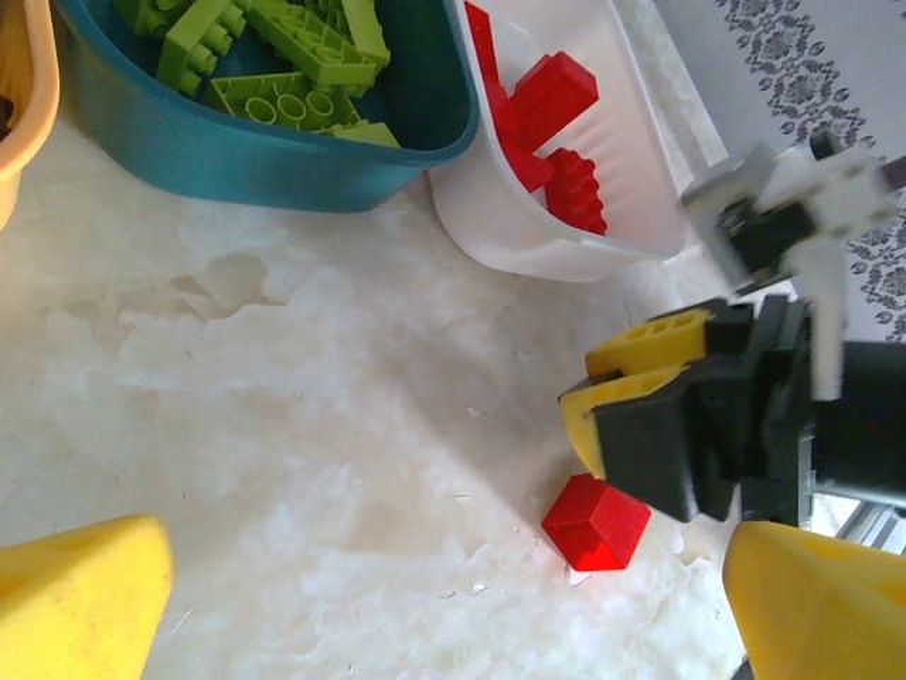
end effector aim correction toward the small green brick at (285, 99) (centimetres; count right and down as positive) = [-7.3, -6.2]
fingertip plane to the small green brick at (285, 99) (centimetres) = 20.0
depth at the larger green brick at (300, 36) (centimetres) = 26.2
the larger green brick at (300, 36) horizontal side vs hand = left
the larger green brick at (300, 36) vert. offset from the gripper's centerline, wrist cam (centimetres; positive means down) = -8.8
